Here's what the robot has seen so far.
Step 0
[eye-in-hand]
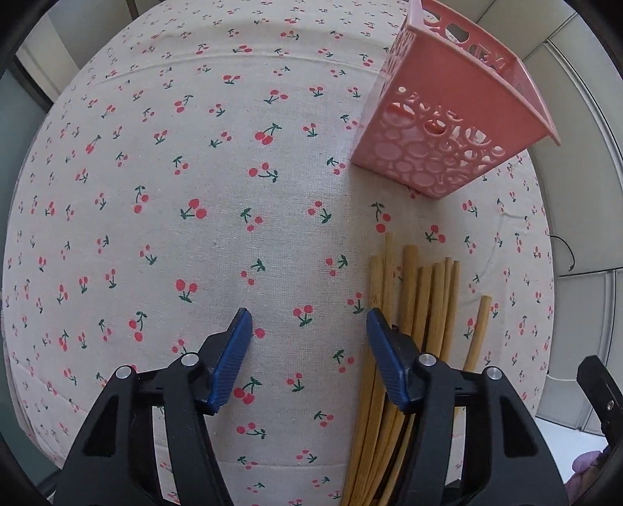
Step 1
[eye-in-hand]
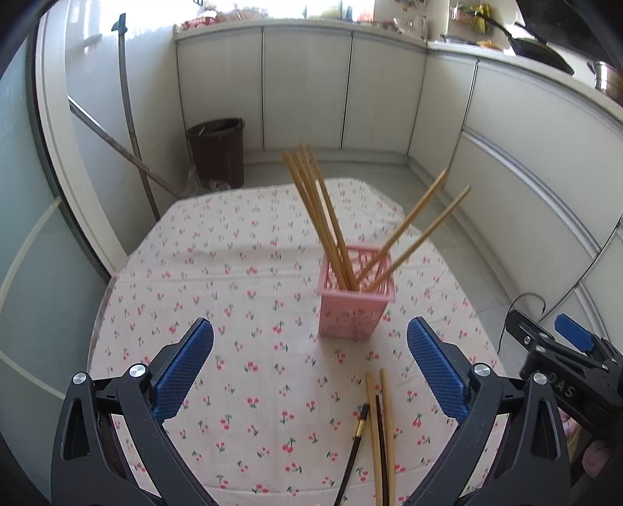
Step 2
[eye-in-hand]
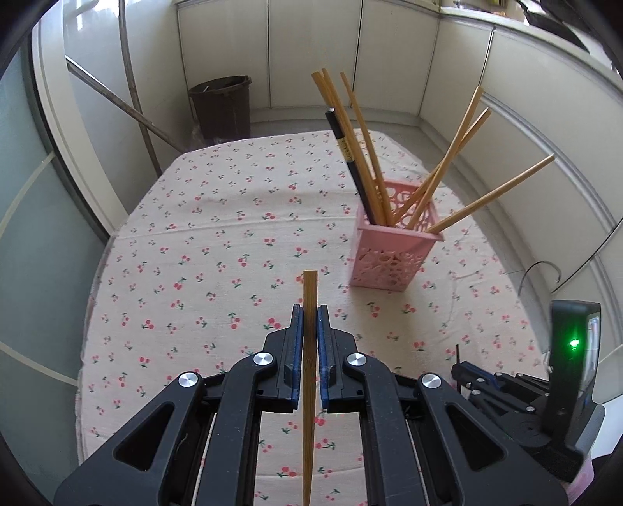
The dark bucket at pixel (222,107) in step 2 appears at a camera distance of 0.72m.
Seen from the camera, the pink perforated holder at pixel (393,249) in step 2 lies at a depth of 0.21m.
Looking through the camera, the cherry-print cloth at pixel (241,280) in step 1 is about 0.36m away.
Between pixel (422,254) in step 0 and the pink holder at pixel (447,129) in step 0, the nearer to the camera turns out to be the pink holder at pixel (447,129) in step 0.
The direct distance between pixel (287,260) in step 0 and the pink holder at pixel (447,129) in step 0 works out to 0.10m.
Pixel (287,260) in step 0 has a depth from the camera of 0.13m.
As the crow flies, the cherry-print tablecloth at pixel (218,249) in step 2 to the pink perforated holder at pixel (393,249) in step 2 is 0.21m.
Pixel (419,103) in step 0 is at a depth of 0.08m.
